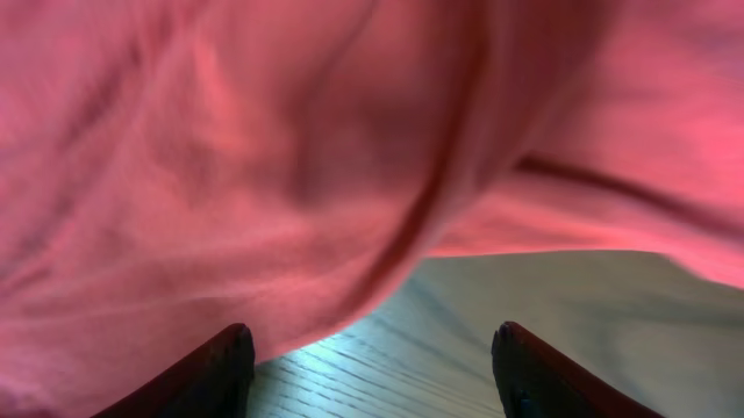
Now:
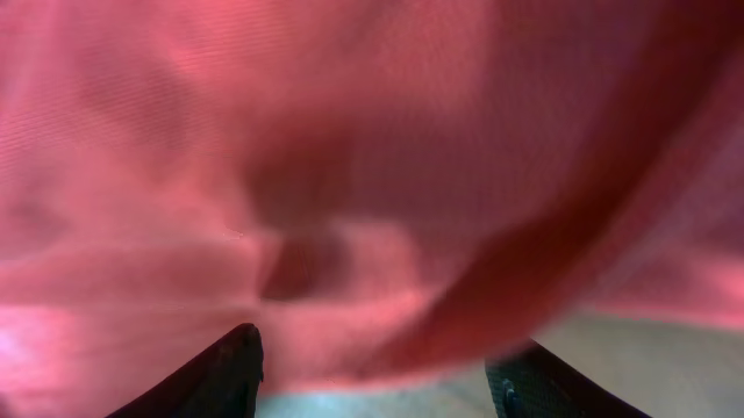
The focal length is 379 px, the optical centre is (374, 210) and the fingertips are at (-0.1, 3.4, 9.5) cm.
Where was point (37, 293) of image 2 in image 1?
[100, 301]
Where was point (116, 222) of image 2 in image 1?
[165, 237]
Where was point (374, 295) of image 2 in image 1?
[331, 269]
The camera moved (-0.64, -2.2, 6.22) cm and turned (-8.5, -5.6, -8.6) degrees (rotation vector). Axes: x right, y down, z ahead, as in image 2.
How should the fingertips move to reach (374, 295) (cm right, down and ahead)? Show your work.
In image 1: (331, 269)
Lens distortion: small
With the camera's turn undone = (331, 269) rotated by (8.5, 5.6, 8.6) degrees = (364, 208)
Parallax in y = 208 − 295 = -87 px
Pixels from centre = 208 − 210 = -2 px
Depth = (focal length × move down − pixels from centre × move ahead) ÷ parallax = (379 × (-2.2) − (-2) × 6.22) ÷ (-87) = (-833.8 − (-12.44)) ÷ (-87) = -821.36 ÷ (-87) = 9.4 cm
Right of the camera = (x − centre x) × depth ÷ focal length = (374 − 374) × 9.4 ÷ 379 = 0.0 cm
Down from the camera = (y − centre y) × depth ÷ focal length = (295 − 210) × 9.4 ÷ 379 = 2.1 cm
From the fingertips = (right, down, depth) − fingertips = (0.0, 2.1, 9.4) − (-0.1, 3.4, 9.5) = (0.1, -1.3, -0.1) cm
Is that point where the fingertips would close? maybe
